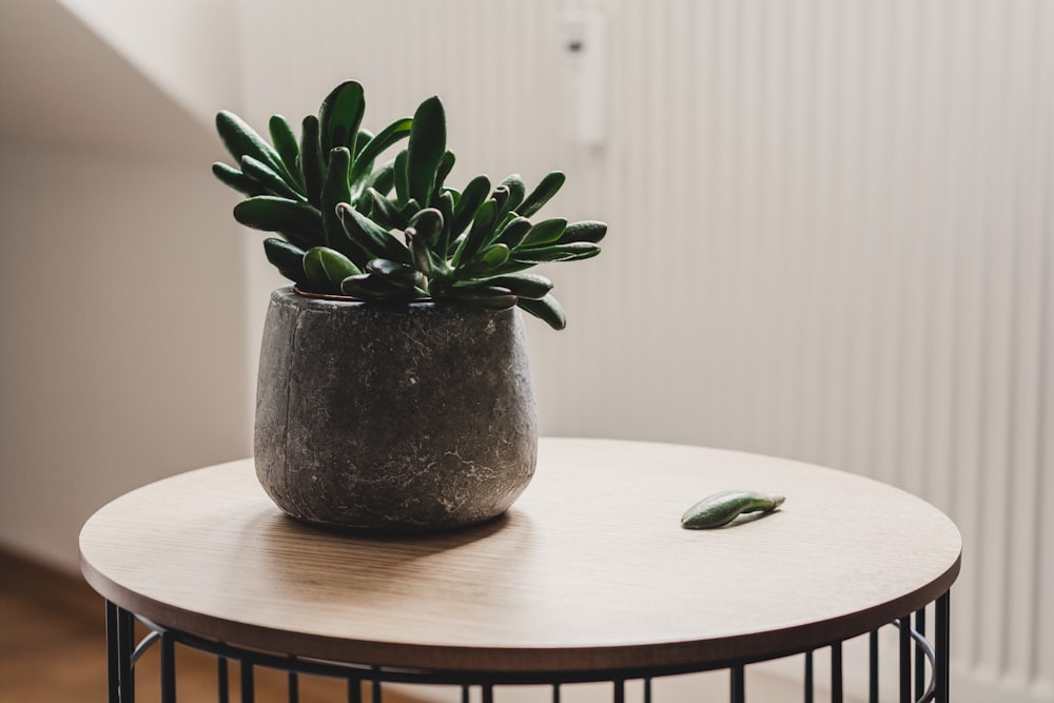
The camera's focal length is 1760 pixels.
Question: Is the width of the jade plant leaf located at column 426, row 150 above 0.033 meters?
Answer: Nope

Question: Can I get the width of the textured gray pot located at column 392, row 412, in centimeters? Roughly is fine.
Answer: 13 centimeters

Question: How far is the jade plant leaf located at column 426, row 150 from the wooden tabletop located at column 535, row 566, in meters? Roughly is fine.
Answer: 0.20 meters

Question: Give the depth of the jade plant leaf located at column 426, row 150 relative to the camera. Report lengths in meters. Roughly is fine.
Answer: 0.81 meters

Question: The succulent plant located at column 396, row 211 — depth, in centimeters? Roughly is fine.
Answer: 83 centimeters

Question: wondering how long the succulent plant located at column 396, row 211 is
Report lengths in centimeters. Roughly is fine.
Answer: 18 centimeters

